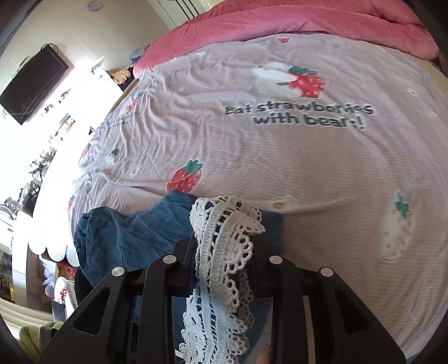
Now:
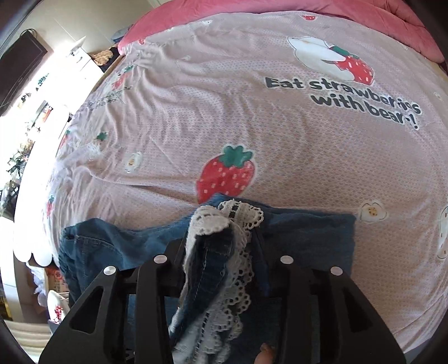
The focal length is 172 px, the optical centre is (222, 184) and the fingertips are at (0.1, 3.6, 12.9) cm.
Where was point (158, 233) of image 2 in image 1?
[141, 214]
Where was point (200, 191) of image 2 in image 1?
[169, 189]
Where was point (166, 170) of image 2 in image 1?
[153, 176]
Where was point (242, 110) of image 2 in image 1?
[203, 135]
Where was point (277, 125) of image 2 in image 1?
[221, 144]
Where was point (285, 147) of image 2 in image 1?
[223, 159]
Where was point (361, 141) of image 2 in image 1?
[285, 149]
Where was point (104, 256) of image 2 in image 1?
[107, 230]
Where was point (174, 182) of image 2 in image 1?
[156, 183]
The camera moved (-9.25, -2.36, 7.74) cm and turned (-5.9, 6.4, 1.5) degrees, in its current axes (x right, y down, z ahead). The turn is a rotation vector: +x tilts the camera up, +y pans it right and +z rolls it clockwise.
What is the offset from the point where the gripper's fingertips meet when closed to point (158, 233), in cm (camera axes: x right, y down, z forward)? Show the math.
Same point in image 1: (141, 214)
Lens distortion: too large to triangulate
Estimated depth ~ 16.5 cm
Right of the camera ~ -6.6 cm
Down from the camera ~ 5.1 cm
From the fingertips = (right, down, depth) - fingertips = (-6.6, 5.1, 16.5) - (0.1, 3.6, 12.9) = (-6.7, 1.5, 3.6) cm
Is that point where the fingertips would close? no
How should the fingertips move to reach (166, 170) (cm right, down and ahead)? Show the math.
Same point in image 1: (153, 176)
Lens distortion: too large to triangulate
Estimated depth ~ 20.6 cm
Right of the camera ~ -7.0 cm
Down from the camera ~ -1.8 cm
From the fingertips = (right, down, depth) - fingertips = (-7.0, -1.8, 20.6) - (0.1, 3.6, 12.9) = (-7.1, -5.4, 7.7) cm
Is that point where the fingertips would close? no
